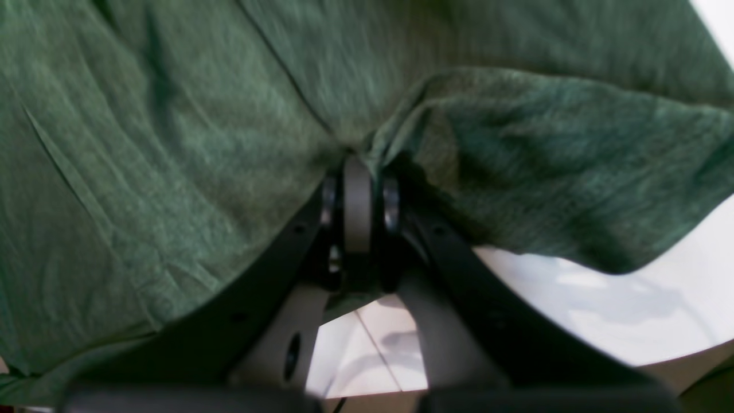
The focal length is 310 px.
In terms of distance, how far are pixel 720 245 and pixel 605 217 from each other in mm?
57

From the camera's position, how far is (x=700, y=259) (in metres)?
0.123

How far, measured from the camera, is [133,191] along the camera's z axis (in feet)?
0.525

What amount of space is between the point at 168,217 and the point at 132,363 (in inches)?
5.12

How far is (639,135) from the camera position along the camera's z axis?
0.097 m

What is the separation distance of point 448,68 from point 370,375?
17.2 centimetres

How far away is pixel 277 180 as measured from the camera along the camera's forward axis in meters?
0.137

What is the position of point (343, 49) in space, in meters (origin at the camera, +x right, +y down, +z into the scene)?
(-0.009, -0.057, 0.114)

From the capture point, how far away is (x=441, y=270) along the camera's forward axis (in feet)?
0.229

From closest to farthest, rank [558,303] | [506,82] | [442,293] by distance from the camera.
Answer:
[442,293] → [506,82] → [558,303]

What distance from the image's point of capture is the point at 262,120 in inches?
5.09

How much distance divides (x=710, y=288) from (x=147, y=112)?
25.2cm

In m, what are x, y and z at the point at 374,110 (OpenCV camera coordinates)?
(0.002, -0.036, 0.119)

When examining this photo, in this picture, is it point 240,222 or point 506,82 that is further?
point 240,222

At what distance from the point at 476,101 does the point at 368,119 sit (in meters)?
0.040

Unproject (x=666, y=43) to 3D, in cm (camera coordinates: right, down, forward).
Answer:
(8.8, -4.8, 9.1)

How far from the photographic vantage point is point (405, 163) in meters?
0.115

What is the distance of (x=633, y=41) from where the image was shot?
9.3 centimetres

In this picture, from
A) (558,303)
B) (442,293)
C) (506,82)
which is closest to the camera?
(442,293)

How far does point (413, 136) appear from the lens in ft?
0.362

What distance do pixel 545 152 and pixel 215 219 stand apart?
0.143m

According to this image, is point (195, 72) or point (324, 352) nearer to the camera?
point (195, 72)

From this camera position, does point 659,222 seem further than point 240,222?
No
